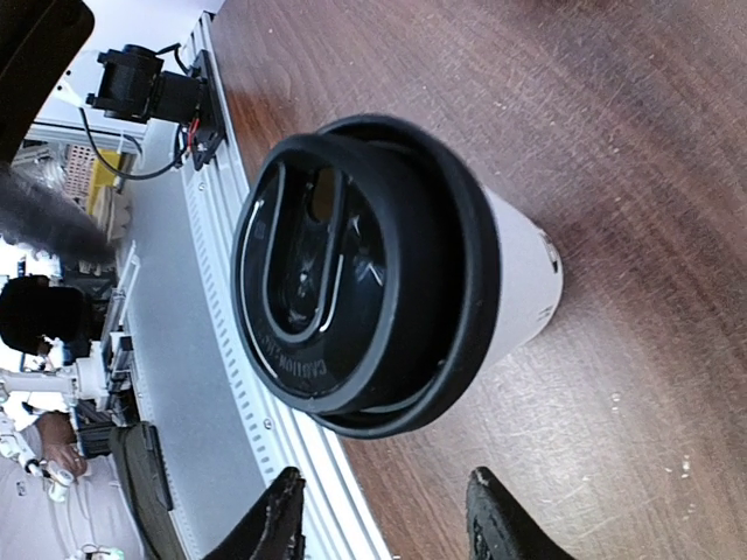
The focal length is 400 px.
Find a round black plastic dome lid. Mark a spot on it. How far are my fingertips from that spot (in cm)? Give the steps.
Where the fingertips would meet: pixel (385, 489), depth: about 9.2 cm
Round black plastic dome lid: pixel (335, 259), depth: about 8.5 cm
Forward = object depth - fingertip depth = 8.5 - 9.2 = -0.7 cm
Right of the fingertips: about -1.1 cm
Down from the fingertips: about -5.8 cm
Straight-line distance = sqrt(forward^2 + right^2 + down^2) = sqrt((-0.7)^2 + (-1.1)^2 + (-5.8)^2) = 5.9 cm
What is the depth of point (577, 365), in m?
0.165
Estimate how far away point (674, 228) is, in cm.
13.6
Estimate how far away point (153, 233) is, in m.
0.554
